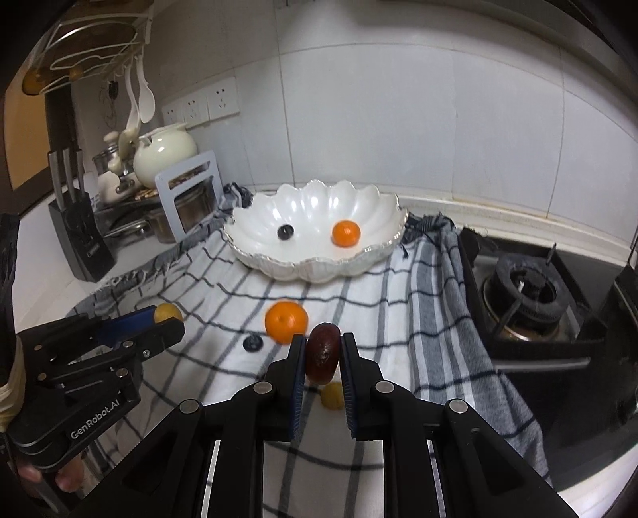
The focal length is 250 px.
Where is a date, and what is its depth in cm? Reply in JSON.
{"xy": [323, 355], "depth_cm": 10.6}
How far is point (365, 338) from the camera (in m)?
0.255
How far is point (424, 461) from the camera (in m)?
0.041
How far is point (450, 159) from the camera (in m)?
0.386
